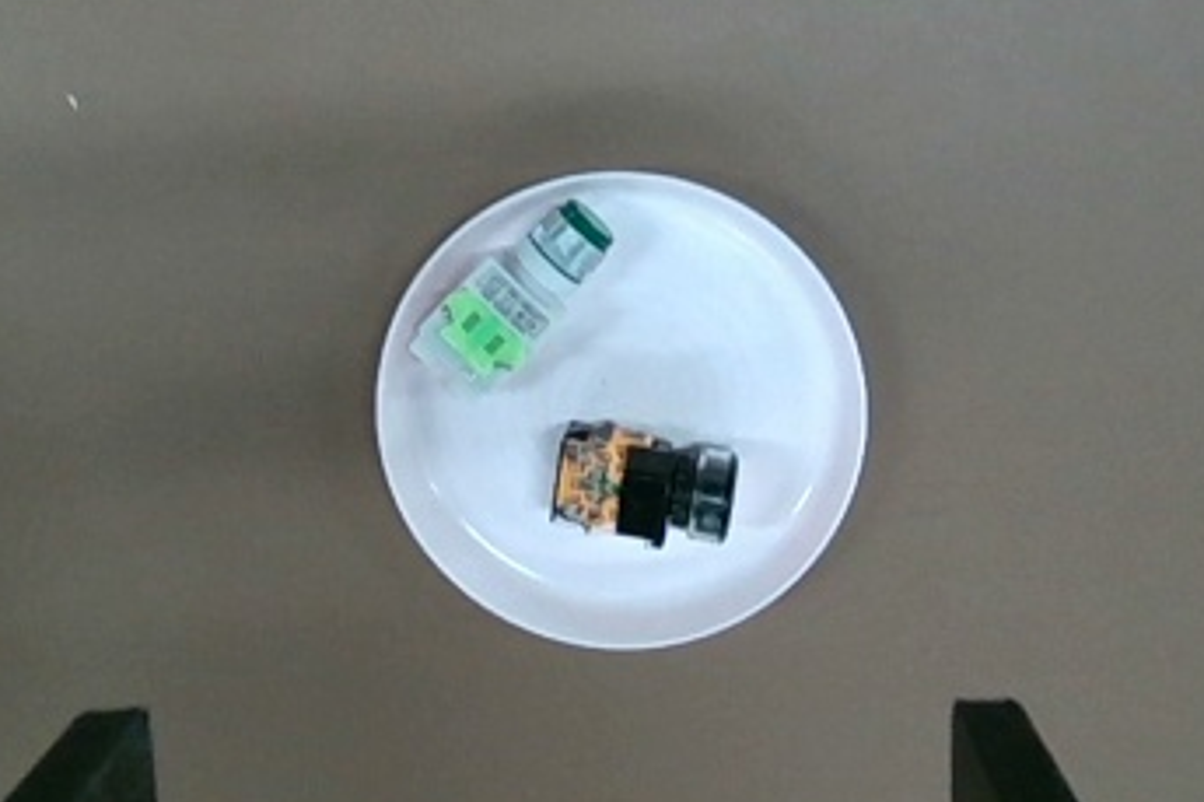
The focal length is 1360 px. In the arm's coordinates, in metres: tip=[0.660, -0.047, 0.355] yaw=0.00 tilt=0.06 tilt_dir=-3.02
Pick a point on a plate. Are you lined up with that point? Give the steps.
Plate: pixel (708, 334)
Going straight down, the gripper lands at: (661, 278)
Gap right in the image ≈ 0.018 m
Gap up in the image ≈ -0.022 m
Image right, in the arm's axes = (cos(yaw), sin(yaw)) = (cos(0.00), sin(0.00)) = (1.000, 0.000)
Image up, in the arm's axes = (-sin(yaw), cos(yaw)) = (0.000, 1.000)
Move = gap right × image right + gap up × image up = 0.018 × (1.000, 0.000) + (-0.022) × (0.000, 1.000) = (0.018, -0.022) m
Goal = tip + move = (0.660, -0.047) + (0.018, -0.022) = (0.678, -0.069) m
Length of the move = √(0.018² + (-0.022)²) = 0.028 m
Lined up (within 0.02 m)? 0.028 ≥ 0.02, so no
